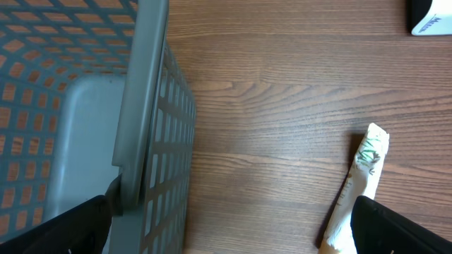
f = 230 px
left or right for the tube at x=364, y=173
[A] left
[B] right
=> [B]
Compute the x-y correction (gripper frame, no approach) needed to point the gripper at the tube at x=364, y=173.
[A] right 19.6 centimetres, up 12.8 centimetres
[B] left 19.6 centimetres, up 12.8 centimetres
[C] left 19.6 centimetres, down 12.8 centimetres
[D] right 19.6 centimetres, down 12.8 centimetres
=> [D]
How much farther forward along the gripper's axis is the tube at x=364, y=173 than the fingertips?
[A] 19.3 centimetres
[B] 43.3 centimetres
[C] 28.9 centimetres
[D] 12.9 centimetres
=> [A]
